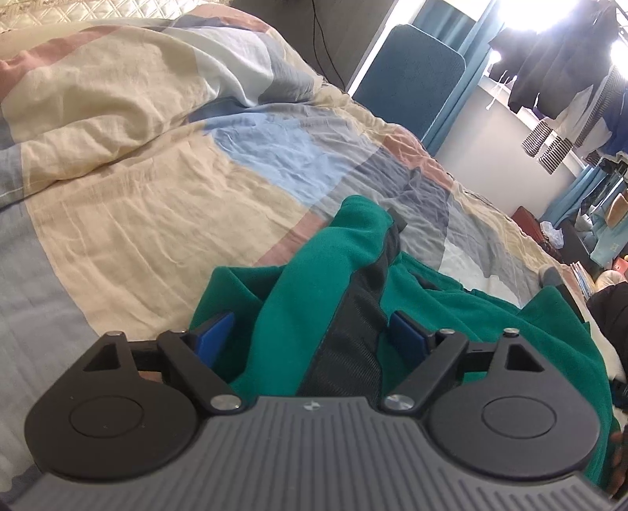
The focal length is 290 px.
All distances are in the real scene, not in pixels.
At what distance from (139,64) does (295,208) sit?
270mm

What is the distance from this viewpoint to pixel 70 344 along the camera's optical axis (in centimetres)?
13.5

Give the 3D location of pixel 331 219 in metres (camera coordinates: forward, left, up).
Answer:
(0.354, -0.021, 0.035)

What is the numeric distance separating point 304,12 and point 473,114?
58.65 inches

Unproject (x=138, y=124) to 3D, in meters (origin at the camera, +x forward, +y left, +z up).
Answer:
(0.262, 0.191, 0.135)

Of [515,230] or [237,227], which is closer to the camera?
[237,227]

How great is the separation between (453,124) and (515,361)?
2.386 meters

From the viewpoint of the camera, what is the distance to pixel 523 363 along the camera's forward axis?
2.94 inches

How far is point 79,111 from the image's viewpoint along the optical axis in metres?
0.215

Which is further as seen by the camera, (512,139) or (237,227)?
(512,139)

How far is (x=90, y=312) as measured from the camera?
15.9cm

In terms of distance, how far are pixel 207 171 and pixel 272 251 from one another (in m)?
0.128

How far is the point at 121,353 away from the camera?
73mm

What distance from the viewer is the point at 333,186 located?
16.02 inches

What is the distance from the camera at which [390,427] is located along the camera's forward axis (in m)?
0.052

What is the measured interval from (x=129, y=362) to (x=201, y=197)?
240 millimetres

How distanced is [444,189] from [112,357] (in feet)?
2.047

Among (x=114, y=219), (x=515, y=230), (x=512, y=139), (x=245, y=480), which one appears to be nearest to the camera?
(x=245, y=480)

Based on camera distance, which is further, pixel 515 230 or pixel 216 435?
pixel 515 230

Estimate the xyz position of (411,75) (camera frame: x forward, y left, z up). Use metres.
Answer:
(1.114, -0.437, 0.774)

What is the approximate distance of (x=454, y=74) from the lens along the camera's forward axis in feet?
3.395

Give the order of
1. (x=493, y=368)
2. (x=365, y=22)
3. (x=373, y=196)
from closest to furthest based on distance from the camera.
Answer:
1. (x=493, y=368)
2. (x=373, y=196)
3. (x=365, y=22)

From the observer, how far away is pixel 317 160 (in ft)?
1.455
